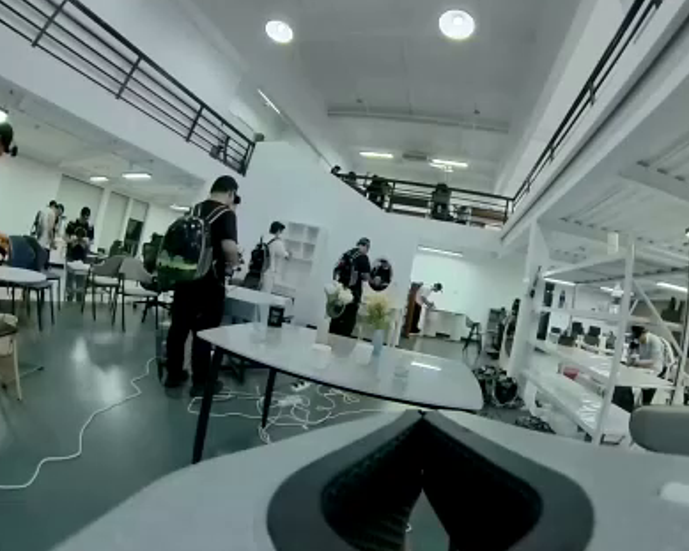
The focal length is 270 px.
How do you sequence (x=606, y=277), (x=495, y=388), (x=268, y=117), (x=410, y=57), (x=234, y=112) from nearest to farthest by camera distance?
(x=606, y=277)
(x=495, y=388)
(x=410, y=57)
(x=234, y=112)
(x=268, y=117)

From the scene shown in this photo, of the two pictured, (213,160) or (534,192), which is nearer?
(534,192)

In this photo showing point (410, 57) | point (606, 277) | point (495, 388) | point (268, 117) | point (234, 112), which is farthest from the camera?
point (268, 117)

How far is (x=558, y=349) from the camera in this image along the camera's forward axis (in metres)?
2.184

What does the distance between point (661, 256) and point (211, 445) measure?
10.349 feet

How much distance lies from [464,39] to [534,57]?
1256 mm

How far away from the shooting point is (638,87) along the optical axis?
2.754 feet

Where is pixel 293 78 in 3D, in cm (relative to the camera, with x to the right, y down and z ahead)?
(-142.9, -453.2, 566.3)

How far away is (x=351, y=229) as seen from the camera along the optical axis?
483.5 centimetres

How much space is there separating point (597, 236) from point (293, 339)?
455.4cm

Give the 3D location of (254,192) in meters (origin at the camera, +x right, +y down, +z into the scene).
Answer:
(-1.859, -1.653, 5.443)

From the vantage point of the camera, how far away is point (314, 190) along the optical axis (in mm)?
5084

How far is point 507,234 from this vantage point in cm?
485.3

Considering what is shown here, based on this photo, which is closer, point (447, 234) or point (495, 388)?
point (495, 388)

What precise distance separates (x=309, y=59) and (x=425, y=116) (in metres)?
3.118

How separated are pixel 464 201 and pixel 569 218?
2.883 m

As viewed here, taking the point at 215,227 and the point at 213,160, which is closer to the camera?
the point at 215,227

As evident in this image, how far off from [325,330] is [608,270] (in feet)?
7.926

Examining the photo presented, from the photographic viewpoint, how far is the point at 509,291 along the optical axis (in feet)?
17.314

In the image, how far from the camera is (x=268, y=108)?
19.452 ft

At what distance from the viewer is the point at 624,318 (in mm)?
1027

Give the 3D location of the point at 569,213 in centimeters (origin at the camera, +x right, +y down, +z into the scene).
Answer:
(304.8, -91.5, 280.2)

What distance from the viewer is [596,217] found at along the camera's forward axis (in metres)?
2.658
